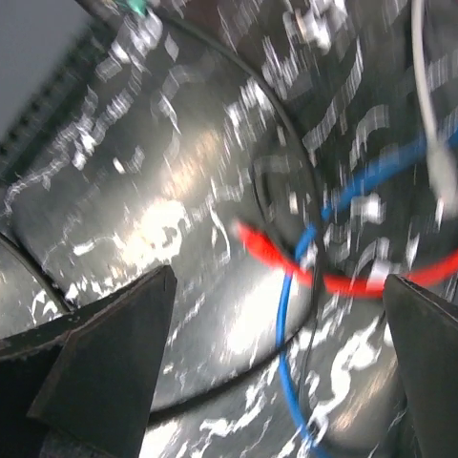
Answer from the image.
The lateral correction needed for the red plug at pixel x=255, y=242 is to the left.
